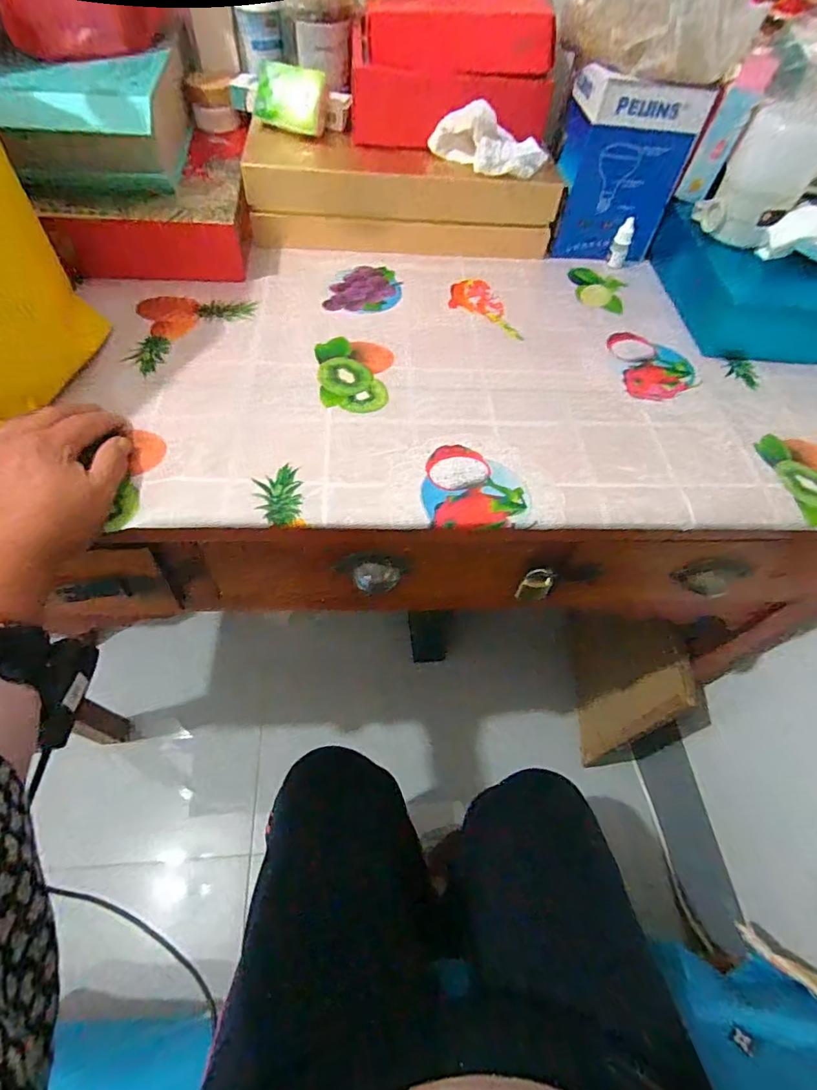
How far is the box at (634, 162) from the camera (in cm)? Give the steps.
Opposite edges: (639, 80), (601, 261)
Physical span ≈ 21.6 cm
Span in pixels = sqrt((639 - 601)^2 + (261 - 80)^2) = 185 px
Focal length ≈ 510 px
Depth = focal length * physical span / span in pixels = 510 * 21.6 / 185 = 59.5 cm
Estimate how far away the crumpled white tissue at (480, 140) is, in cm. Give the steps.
Opposite edges: (445, 115), (528, 179)
Physical span ≈ 11.4 cm
Span in pixels = sqrt((528 - 445)^2 + (179 - 115)^2) = 105 px
Depth = focal length * physical span / span in pixels = 510 * 11.4 / 105 = 55.4 cm
